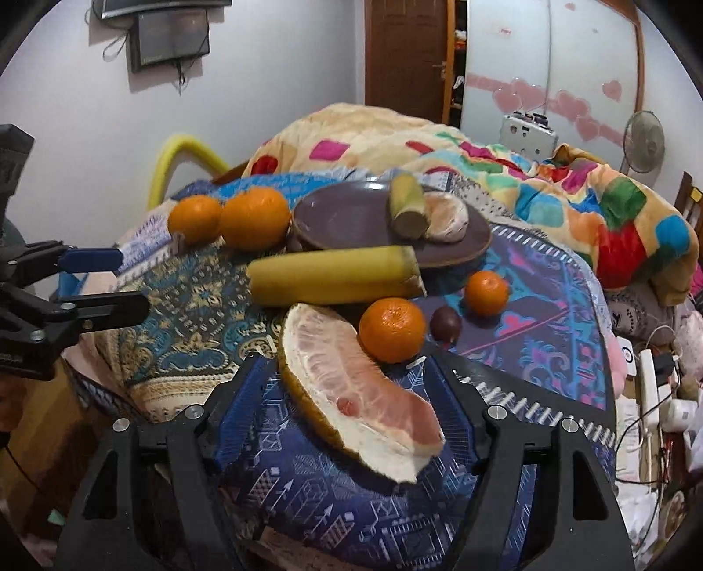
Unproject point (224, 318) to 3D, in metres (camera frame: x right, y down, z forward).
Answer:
(-0.083, 0.019, 0.177)

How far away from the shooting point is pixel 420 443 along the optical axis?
0.340 ft

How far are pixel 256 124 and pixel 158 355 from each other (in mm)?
1700

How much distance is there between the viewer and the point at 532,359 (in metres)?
0.146

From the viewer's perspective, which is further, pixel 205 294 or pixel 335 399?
pixel 205 294

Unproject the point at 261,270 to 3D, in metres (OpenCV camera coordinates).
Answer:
(-0.052, -0.013, 0.166)

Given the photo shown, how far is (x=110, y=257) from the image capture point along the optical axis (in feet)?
0.496

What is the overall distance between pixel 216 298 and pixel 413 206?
0.574ft

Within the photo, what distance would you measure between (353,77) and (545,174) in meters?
2.275

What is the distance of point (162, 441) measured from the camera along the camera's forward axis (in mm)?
57

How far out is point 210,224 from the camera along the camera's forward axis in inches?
9.53

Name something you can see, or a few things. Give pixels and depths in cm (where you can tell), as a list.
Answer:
- power strip (651, 395)
- dark purple fruit (444, 324): 16.1 cm
- large pomelo slice (351, 391): 11.5 cm
- brown plate (343, 215): 27.6 cm

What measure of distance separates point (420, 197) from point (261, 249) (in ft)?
0.497

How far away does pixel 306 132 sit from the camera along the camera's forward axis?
683 mm

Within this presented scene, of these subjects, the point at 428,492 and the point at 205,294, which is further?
the point at 205,294

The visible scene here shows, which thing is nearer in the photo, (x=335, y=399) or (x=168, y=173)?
(x=335, y=399)

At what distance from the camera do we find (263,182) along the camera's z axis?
37.5cm

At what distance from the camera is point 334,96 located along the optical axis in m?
1.984
